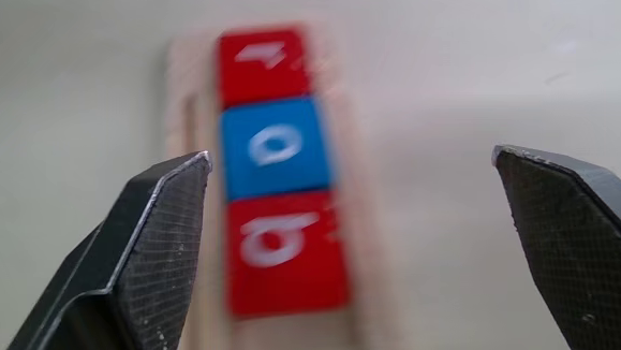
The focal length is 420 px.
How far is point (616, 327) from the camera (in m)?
0.062
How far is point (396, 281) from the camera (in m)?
0.121
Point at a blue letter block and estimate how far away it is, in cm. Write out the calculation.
Position in the image: (274, 145)
Opposite edges: (225, 153), (322, 141)
Span in the image = √((322 - 225)² + (153 - 141)²) = 98 px
Physical span ≈ 3.1 cm
Distance = focal length × physical span / span in the image = 420 × 3.1 / 98 = 13.3 cm
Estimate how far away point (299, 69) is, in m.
0.147
